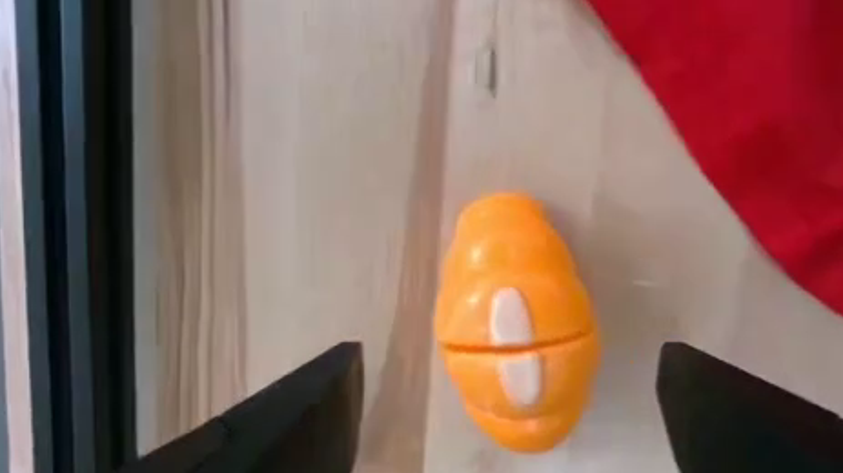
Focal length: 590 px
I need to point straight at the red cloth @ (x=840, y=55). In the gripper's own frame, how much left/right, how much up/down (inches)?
right 3.4 and up 2.2

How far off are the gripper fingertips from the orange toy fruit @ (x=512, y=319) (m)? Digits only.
0.034

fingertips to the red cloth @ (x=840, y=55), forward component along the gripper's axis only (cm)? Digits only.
6.5

